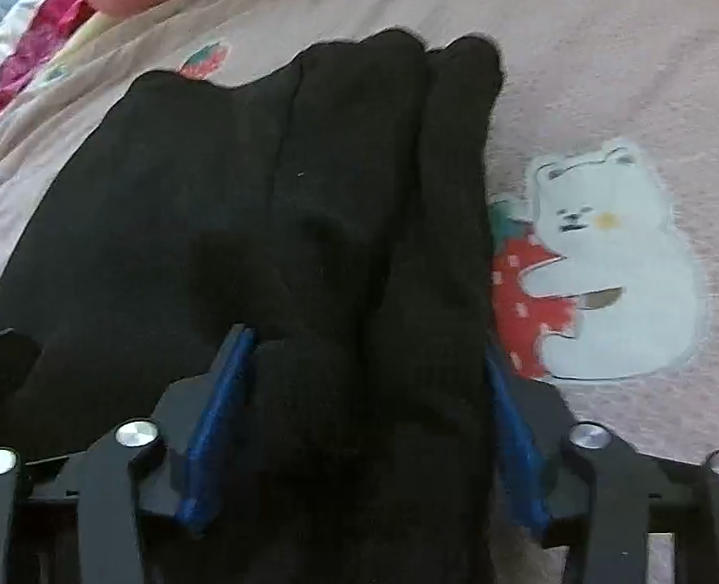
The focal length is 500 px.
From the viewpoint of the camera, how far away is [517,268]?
0.151m

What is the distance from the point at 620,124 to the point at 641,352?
9.1 centimetres

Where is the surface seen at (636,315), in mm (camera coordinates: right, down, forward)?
(77, 9, 124)

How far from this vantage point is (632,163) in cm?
14.9

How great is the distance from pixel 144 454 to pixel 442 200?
9.3 centimetres

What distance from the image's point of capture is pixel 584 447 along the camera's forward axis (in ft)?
0.249

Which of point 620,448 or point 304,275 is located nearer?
point 620,448

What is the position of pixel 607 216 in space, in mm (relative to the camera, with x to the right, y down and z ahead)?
(80, -22, 146)

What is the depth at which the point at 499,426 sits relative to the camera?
96mm

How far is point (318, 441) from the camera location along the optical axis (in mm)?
99

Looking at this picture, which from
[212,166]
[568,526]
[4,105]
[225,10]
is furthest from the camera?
[4,105]

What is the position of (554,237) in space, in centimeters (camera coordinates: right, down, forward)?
(6.3, -1.6, 15.1)

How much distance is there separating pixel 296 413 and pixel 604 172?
12.9 centimetres

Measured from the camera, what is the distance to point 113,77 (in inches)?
16.66

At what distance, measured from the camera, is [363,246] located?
0.122m

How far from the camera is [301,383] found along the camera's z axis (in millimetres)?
102

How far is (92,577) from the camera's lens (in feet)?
0.164

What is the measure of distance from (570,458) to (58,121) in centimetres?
53.1

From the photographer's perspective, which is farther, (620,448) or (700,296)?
(700,296)

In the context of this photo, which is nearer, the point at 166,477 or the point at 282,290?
the point at 166,477

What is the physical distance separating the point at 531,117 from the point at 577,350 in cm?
10.2

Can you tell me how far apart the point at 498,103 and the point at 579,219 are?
0.072m

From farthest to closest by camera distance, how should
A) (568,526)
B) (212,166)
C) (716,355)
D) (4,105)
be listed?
1. (4,105)
2. (212,166)
3. (716,355)
4. (568,526)
